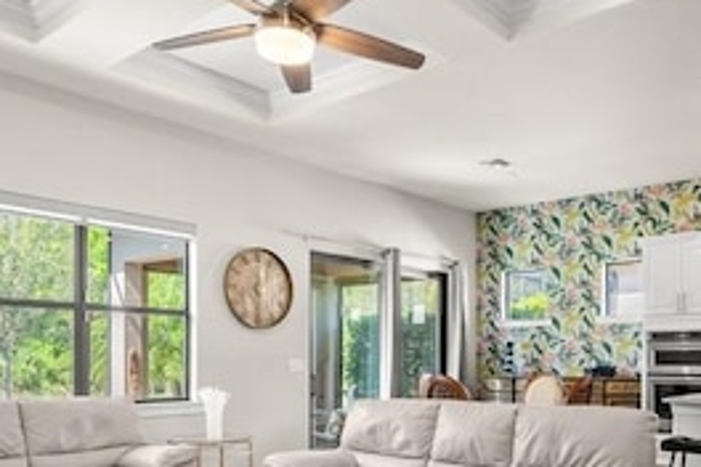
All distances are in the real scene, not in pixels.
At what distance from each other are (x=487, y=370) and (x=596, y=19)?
543 cm

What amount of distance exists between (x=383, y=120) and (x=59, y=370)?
3.12m

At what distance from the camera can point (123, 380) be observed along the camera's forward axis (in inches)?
226

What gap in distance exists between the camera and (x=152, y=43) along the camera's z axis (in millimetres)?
4334

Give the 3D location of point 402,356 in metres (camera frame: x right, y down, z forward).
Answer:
(0.61, 1.41, 7.63)

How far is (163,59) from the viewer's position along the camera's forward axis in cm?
537

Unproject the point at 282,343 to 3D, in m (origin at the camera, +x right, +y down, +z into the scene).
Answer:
(-0.60, 1.08, 6.61)

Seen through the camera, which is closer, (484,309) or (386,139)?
(386,139)

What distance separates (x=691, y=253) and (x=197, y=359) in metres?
4.80

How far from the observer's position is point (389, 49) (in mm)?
3528

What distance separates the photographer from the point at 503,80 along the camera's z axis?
191 inches

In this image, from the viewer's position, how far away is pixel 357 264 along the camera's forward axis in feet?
24.9

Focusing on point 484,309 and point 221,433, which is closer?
point 221,433

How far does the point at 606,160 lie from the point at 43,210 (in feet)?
15.6

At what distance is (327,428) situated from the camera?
6.80 metres

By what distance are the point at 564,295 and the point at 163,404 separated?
4.65 meters

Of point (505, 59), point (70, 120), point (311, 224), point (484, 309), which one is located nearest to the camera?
point (505, 59)

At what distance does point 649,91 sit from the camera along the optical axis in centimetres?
489

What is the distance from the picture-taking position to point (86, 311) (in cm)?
559

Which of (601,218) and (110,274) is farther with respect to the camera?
(601,218)

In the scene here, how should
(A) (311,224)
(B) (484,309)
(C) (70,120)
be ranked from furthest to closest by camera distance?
(B) (484,309), (A) (311,224), (C) (70,120)

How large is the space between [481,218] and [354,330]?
8.19 ft

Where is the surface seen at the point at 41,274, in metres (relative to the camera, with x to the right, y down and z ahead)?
(-2.20, 0.36, 5.45)
